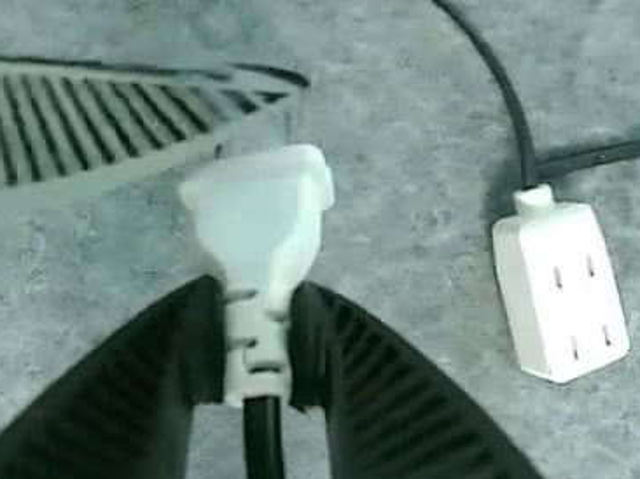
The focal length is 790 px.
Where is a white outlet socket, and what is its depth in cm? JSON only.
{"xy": [562, 292], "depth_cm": 22.8}
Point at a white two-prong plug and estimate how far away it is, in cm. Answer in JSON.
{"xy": [256, 215], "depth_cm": 13.8}
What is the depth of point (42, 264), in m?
0.250
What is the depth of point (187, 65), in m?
0.251
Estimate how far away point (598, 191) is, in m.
0.250
